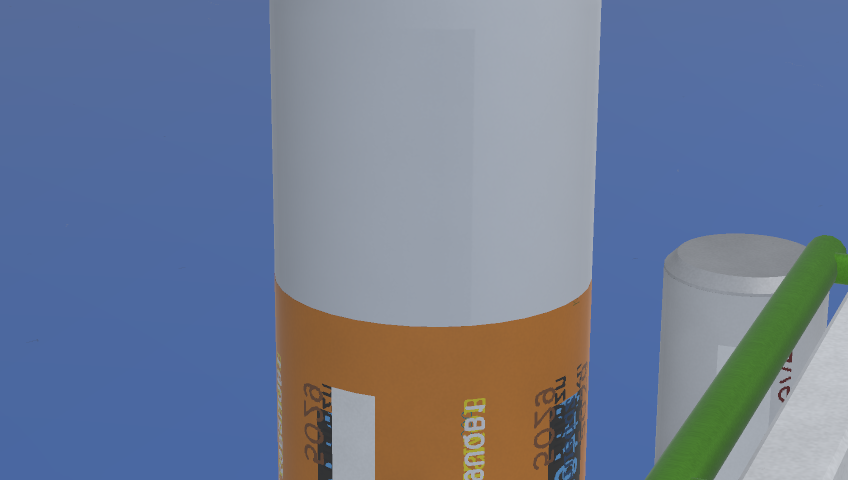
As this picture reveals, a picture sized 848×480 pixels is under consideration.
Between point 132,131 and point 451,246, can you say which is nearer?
point 451,246

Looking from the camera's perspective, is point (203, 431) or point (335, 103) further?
point (203, 431)

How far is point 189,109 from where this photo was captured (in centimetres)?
133.8

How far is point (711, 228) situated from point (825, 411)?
0.806 meters

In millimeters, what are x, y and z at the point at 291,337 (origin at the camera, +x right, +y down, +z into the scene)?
(-36, 26, 505)

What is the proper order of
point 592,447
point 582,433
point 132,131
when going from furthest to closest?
1. point 132,131
2. point 592,447
3. point 582,433

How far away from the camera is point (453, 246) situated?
47.5 cm

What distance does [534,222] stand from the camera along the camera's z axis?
48.1 centimetres

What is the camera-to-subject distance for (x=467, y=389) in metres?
0.487

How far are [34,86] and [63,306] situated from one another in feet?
1.615

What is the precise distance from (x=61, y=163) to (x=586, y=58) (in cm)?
76.8

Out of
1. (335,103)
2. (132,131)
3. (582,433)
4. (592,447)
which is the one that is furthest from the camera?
(132,131)

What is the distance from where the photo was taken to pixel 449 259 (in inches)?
18.72

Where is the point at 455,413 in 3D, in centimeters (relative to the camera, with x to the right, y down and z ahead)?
(0.8, 4.5, 48.9)

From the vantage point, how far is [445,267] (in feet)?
1.562

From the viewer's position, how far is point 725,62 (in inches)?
58.86

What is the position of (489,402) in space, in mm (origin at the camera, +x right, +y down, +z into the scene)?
(17, 42, 490)

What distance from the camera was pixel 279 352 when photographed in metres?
0.517

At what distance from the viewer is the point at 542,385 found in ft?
1.632

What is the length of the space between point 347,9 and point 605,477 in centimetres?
34.5

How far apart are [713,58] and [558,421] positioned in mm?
1040

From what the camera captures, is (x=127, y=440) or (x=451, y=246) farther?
(x=127, y=440)

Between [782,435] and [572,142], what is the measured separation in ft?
0.727
